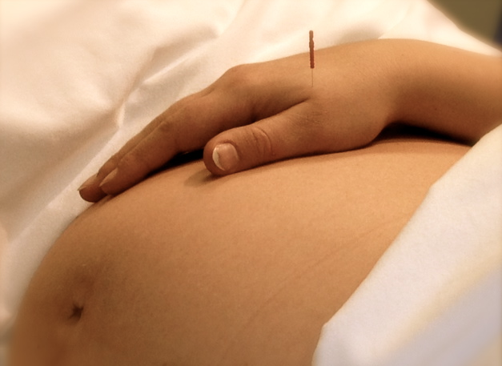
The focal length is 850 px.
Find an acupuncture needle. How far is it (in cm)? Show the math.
Location: (311, 54)
Endpoints: (311, 30), (313, 86)
Size in pixels = sqrt((313 - 311)**2 + (86 - 30)**2) = 56 px
Actual size ~ 3.1 cm
Distance = focal length * actual size / size in pixels = 850 * 3.1 / 56 = 47.1 cm
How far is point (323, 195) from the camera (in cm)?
43.8
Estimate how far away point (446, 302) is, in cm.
37.9
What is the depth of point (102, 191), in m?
0.487
